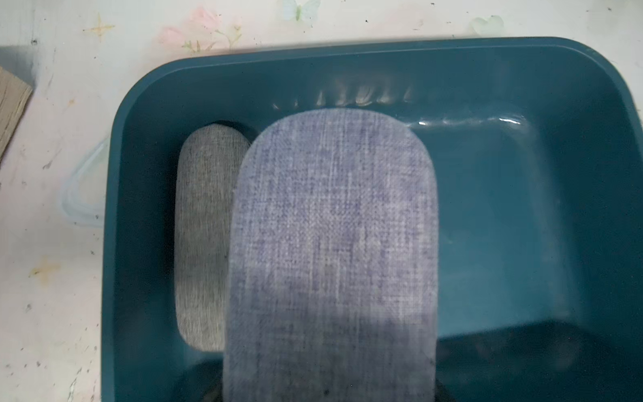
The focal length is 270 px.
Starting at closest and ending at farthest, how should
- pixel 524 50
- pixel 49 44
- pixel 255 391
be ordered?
1. pixel 255 391
2. pixel 524 50
3. pixel 49 44

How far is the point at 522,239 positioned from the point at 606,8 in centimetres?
25.6

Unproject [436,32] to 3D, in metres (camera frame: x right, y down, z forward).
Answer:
(0.115, -0.157, 0.277)

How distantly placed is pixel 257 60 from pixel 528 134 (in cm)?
24.0

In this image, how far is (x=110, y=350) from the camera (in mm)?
149

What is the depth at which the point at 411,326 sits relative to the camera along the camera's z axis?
0.066 metres

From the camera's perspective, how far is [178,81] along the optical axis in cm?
19.0

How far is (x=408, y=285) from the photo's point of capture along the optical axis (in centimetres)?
6.8

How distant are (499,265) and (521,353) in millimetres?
67

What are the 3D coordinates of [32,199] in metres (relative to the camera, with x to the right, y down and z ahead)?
(-0.251, -0.002, 0.240)

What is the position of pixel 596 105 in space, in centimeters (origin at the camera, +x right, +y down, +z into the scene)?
(19.4, -6.3, 19.2)

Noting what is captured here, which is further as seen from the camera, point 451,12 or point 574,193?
point 451,12

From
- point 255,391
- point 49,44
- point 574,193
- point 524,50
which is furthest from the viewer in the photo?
point 49,44

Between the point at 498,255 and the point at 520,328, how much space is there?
0.187 feet

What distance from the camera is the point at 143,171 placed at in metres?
0.191

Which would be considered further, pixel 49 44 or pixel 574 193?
pixel 49 44

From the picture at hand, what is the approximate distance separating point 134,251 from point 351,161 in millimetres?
166

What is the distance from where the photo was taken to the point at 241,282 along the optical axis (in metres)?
0.073

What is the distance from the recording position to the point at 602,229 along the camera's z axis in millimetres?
193

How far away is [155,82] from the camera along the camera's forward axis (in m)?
0.183

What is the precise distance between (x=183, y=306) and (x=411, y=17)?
0.319 meters

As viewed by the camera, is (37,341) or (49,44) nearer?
(37,341)

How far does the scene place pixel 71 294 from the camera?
8.84 inches
